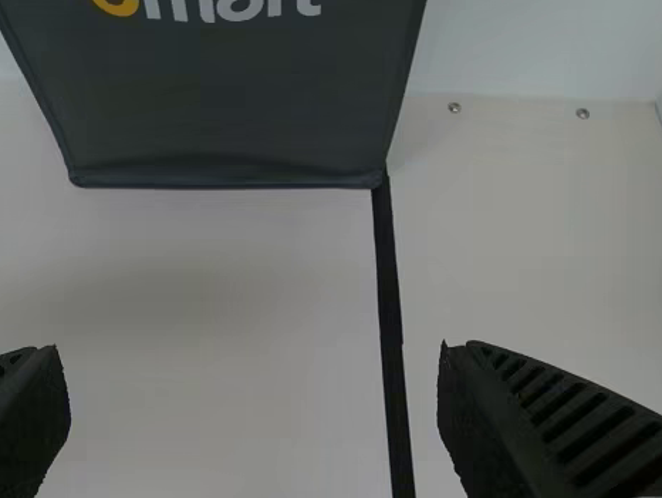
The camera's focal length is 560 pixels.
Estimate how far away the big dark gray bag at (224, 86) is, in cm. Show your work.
Physical span ≈ 28.8 cm
Opposite edges: (30, 86), (405, 86)
Apparent span = 405 − 30 = 375 px
Distance from the camera = focal length × physical span ÷ apparent span = 560 × 28.8 ÷ 375 = 43.0 cm
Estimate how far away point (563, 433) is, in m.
0.085
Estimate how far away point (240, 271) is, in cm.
49.4
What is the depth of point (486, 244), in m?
0.520
